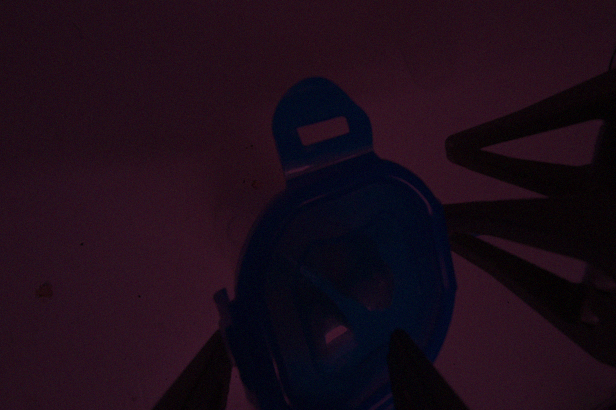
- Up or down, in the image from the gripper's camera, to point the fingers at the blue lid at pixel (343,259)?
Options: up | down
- up
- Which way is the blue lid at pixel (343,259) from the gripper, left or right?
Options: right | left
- right
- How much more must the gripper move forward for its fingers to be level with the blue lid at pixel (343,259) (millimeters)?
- 13 mm
